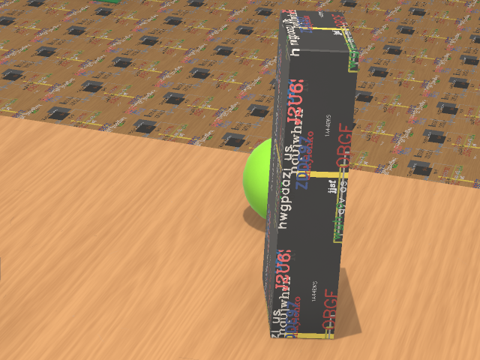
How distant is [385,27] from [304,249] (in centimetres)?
295.5

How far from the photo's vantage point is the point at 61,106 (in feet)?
9.922

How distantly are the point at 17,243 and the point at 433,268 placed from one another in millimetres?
277

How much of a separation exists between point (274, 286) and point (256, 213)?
0.610ft

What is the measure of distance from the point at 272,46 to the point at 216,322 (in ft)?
8.803

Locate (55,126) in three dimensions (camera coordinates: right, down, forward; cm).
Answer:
(-14.9, -4.3, 114.9)

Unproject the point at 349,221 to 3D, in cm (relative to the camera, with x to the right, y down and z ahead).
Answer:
(7.8, 2.9, 100.4)

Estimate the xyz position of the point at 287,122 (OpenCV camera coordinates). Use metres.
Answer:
(0.026, -0.032, 0.788)

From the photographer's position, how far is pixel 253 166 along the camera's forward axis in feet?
3.188

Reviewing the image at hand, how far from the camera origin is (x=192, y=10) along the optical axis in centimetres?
376.6

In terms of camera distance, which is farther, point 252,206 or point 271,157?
point 252,206

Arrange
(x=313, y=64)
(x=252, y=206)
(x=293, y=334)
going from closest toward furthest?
(x=313, y=64)
(x=293, y=334)
(x=252, y=206)

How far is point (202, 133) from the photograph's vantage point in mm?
2919

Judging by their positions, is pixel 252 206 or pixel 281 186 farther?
pixel 252 206

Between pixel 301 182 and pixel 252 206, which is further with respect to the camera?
pixel 252 206

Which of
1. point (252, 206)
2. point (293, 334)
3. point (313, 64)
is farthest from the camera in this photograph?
point (252, 206)

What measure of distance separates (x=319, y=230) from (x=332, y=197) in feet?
0.071

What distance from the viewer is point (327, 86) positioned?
2.563ft

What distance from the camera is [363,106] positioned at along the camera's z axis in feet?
10.268

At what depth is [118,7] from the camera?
147.82 inches

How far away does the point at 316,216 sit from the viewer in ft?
2.660

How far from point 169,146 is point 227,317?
0.938 ft

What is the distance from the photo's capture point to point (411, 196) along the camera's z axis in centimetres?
105.2
